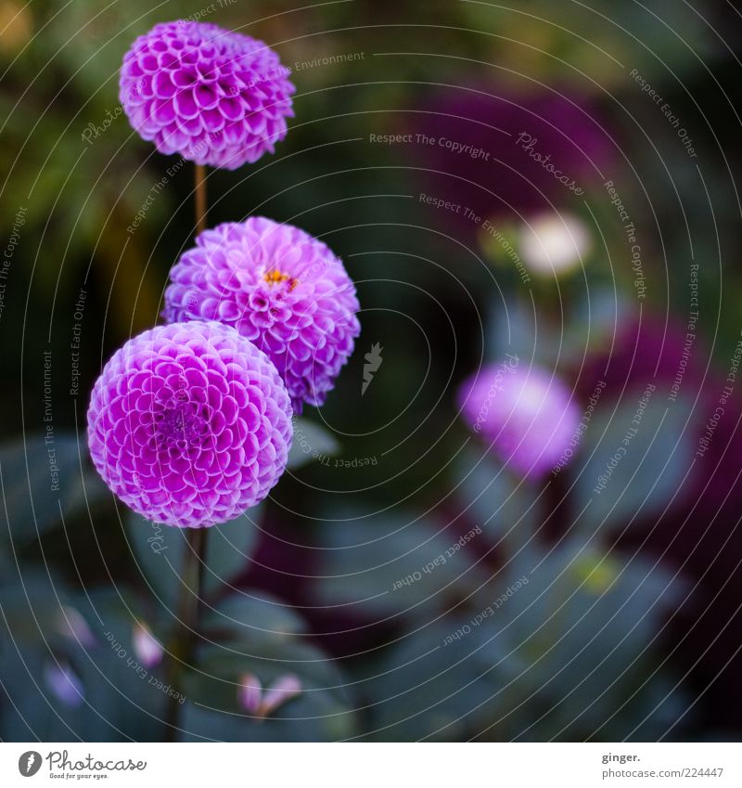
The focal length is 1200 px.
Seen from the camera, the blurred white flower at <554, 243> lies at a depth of 44.9 cm.
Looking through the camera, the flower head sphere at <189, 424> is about 32.1 cm away.
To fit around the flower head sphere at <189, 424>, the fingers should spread 5.4 cm.
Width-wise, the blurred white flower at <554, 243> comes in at 2.8 cm.
